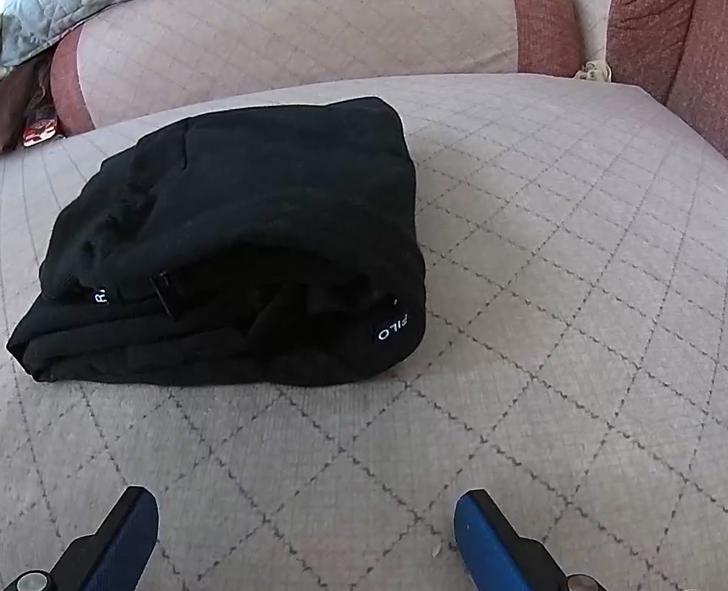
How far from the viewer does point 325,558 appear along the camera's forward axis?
0.114 m

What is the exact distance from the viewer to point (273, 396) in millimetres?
164

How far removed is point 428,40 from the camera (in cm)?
51.7

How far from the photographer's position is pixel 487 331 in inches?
7.03

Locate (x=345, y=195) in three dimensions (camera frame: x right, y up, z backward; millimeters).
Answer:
(-6, 36, -156)

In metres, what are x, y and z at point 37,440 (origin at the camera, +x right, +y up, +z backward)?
(-0.145, -0.060, -0.151)

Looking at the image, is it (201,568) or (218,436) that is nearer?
(201,568)

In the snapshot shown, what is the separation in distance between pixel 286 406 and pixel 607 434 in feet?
0.391

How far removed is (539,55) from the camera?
515 millimetres

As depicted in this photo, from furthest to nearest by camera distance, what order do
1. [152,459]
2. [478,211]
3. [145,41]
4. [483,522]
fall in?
[145,41]
[478,211]
[152,459]
[483,522]

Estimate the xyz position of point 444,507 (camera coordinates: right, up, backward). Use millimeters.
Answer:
(26, -63, -123)

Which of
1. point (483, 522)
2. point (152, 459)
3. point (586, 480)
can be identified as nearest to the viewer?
point (483, 522)

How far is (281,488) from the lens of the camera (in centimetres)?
13.3

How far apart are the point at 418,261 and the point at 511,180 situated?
15.8cm

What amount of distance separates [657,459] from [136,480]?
190 millimetres

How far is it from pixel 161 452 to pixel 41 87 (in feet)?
2.508

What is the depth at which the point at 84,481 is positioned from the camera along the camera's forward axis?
136 millimetres

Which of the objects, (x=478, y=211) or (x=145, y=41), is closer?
(x=478, y=211)

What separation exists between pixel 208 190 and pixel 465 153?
199 millimetres

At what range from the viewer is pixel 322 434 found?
149mm

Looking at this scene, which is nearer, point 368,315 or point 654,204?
point 368,315

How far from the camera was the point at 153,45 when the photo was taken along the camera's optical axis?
0.521 meters

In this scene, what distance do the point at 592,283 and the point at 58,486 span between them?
25.5 cm
